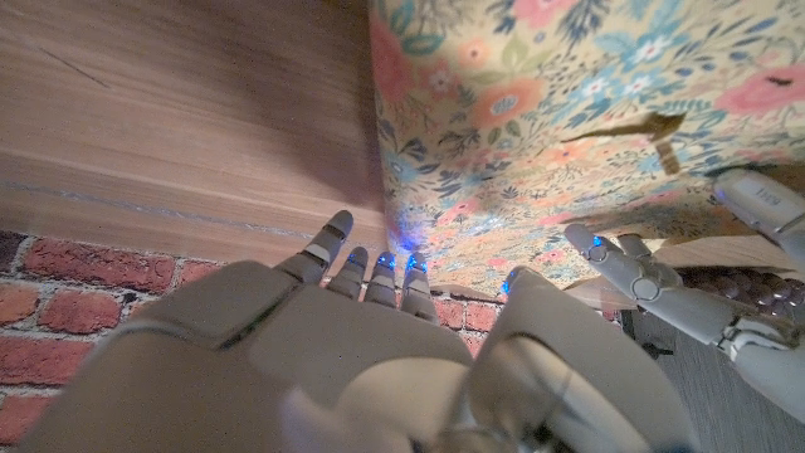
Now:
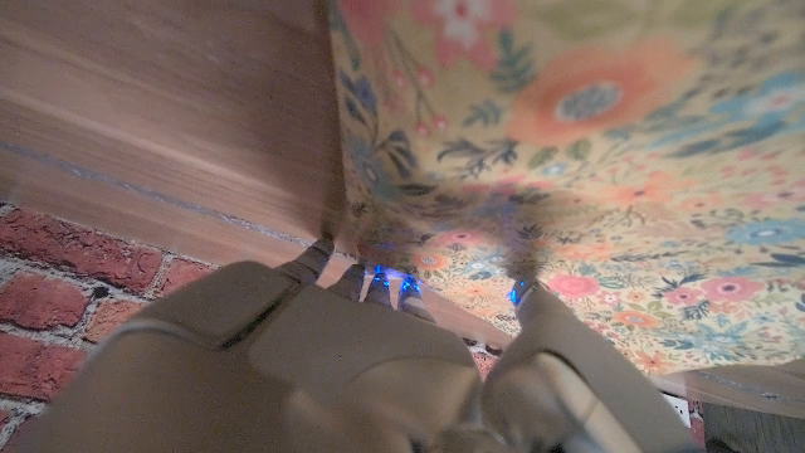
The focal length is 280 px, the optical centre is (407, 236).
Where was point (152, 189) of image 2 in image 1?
[200, 217]
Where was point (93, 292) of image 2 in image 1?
[124, 298]
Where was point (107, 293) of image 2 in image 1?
[135, 298]
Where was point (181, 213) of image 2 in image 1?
[213, 229]
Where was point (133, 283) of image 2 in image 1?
[155, 286]
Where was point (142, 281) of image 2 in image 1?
[162, 283]
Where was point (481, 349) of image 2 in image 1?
[444, 298]
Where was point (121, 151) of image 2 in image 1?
[193, 200]
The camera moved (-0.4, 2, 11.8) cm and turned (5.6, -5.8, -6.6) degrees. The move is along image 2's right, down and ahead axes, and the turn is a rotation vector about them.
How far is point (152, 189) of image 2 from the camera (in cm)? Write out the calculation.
In image 1: (200, 217)
Lens distortion: small
Corrected for the turn = (200, 217) rotated by (-5.6, 5.8, 6.6) degrees = (244, 224)
Disparity in x = 244 - 152 = 92 px
Pixels from centre = 244 - 407 = -163 px
Depth = (focal length * move right - pixels from centre * move ahead) / disparity = (280 * (-0.4) - (-163) * 11.8) / 92 = (-112 - (-1923.4)) / 92 = 1811.4 / 92 = 19.7 cm
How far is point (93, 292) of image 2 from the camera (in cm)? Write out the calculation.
In image 1: (124, 298)
Lens distortion: small
Corrected for the turn = (124, 298) rotated by (-5.6, 5.8, 6.6) degrees = (165, 291)
Disparity in x = 165 - 93 = 72 px
Pixels from centre = 165 - 407 = -242 px
Depth = (focal length * move right - pixels from centre * move ahead) / disparity = (280 * (-0.4) - (-242) * 11.8) / 72 = (-112 - (-2855.6)) / 72 = 2743.6 / 72 = 38.1 cm
